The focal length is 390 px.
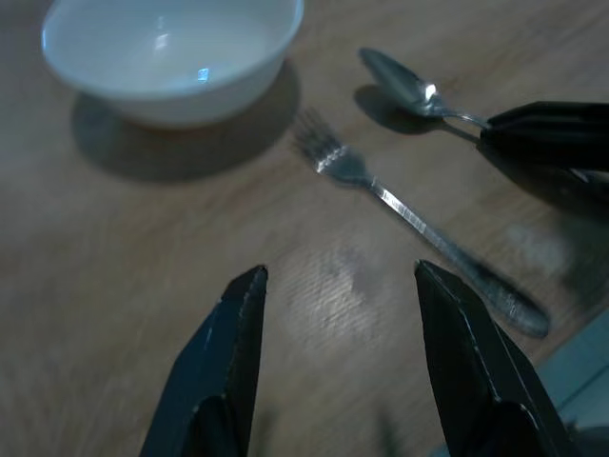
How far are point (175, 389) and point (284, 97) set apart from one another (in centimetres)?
22.8

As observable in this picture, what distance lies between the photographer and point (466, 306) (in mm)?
81

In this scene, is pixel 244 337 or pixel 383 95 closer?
pixel 244 337

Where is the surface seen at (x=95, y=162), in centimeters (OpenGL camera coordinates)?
(-12.7, 3.9, -23.5)

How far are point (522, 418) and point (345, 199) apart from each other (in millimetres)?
164

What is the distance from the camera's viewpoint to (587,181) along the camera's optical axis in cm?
22.9

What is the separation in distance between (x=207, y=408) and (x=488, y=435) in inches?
1.89

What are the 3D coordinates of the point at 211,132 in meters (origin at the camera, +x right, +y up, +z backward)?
(-0.060, 0.060, -0.247)

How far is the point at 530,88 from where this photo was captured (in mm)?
266

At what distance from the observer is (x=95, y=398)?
6.58 inches

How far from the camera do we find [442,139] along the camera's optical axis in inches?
9.64

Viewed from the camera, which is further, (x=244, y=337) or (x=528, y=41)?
(x=528, y=41)

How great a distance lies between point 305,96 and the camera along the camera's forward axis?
0.264m

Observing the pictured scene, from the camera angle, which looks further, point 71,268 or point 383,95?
point 383,95

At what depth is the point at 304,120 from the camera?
0.827ft

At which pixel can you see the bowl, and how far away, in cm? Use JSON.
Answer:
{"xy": [170, 52], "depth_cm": 26.6}

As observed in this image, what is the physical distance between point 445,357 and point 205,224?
0.156m

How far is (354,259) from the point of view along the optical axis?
20.1cm
